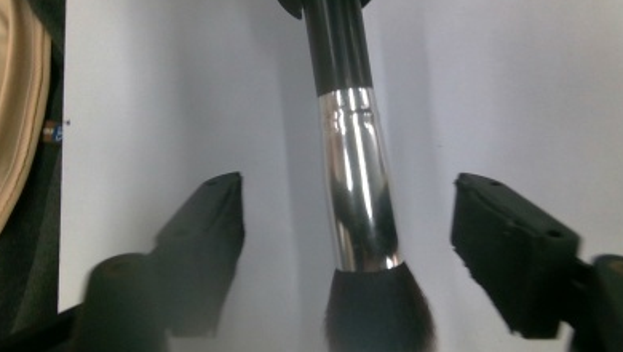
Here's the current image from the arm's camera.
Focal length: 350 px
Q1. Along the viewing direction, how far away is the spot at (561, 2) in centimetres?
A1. 15.2

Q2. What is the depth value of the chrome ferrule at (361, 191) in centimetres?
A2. 9.4

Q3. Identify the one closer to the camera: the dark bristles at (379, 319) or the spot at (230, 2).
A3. dark bristles at (379, 319)

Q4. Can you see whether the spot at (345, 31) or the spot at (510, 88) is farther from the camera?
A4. spot at (510, 88)

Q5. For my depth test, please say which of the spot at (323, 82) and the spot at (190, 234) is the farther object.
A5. spot at (323, 82)

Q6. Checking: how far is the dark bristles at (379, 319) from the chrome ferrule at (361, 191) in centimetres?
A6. 3.3

